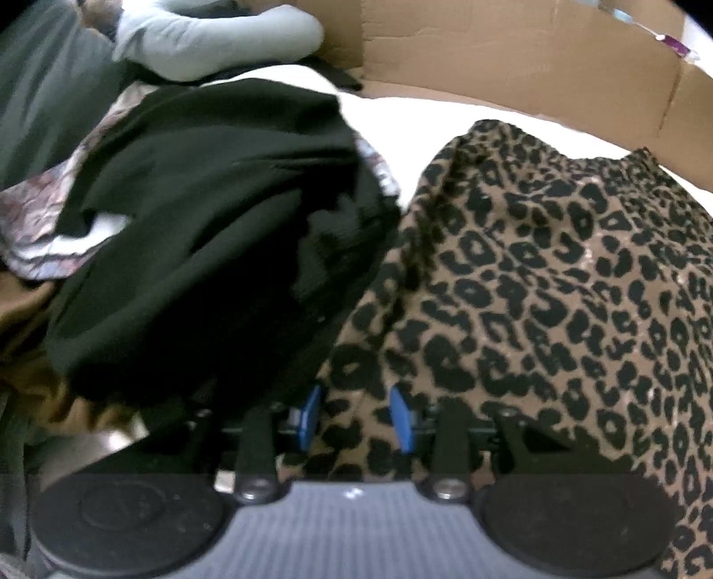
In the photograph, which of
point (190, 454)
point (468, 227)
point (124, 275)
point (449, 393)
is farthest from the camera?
point (468, 227)

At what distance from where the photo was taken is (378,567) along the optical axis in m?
0.040

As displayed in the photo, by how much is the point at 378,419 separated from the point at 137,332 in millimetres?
114

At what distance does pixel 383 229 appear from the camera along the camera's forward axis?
0.597 feet

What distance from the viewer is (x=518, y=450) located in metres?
0.070

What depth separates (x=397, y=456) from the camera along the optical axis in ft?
0.484

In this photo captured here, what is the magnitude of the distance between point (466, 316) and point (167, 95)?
0.292m

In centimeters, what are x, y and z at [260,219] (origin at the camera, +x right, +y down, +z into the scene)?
(-4.1, -4.3, 14.0)

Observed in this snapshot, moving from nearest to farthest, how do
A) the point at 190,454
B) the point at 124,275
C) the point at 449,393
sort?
the point at 190,454, the point at 124,275, the point at 449,393

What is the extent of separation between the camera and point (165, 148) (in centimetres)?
16.5

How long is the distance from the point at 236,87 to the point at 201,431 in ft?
0.762

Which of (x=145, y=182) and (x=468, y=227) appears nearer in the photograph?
(x=145, y=182)

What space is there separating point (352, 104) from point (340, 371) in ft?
1.082

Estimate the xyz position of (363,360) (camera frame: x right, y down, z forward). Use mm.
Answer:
(5, 22, 157)

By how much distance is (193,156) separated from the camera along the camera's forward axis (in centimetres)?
16.2

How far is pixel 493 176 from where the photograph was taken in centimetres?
22.2

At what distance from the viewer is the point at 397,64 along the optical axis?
421mm

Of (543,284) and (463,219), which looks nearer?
(543,284)

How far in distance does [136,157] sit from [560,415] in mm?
298

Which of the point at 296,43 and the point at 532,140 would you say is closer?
the point at 532,140

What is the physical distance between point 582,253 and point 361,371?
0.614ft

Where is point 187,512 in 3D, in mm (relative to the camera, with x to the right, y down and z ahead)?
(-31, 36, 47)

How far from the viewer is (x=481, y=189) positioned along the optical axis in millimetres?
220
